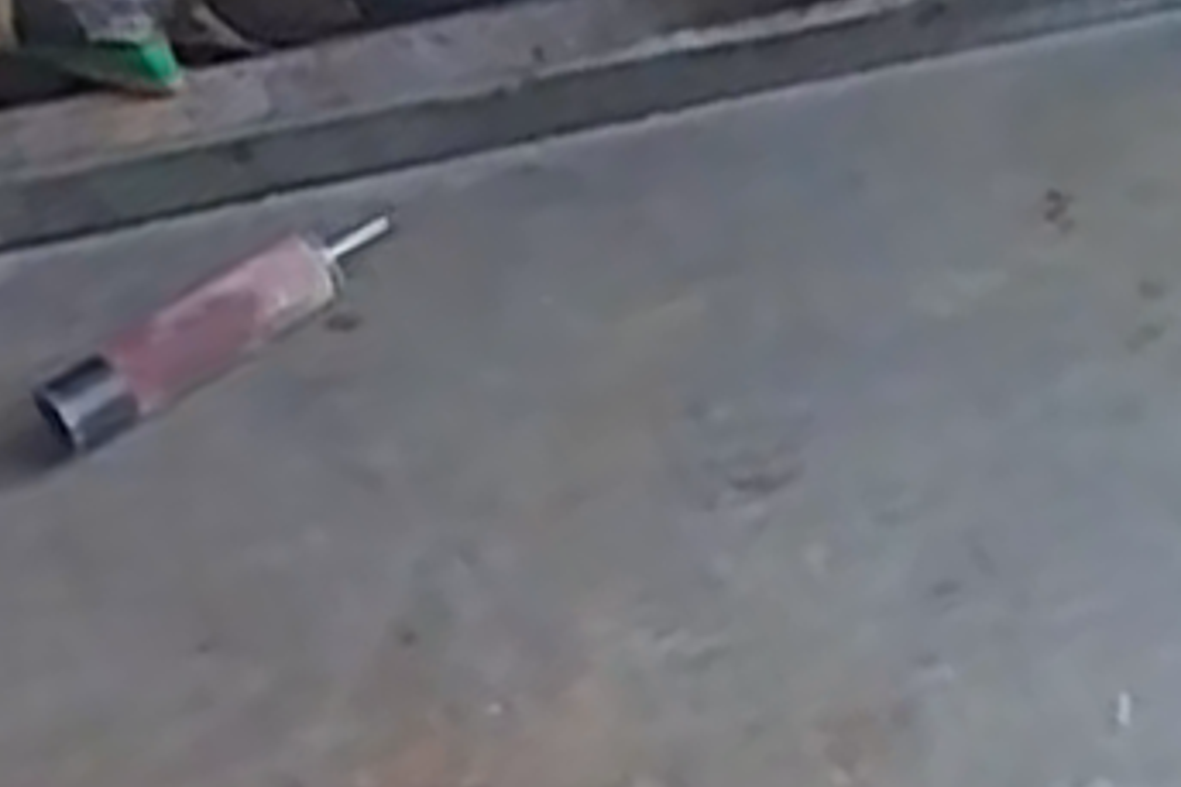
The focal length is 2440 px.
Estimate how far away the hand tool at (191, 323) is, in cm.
102.9
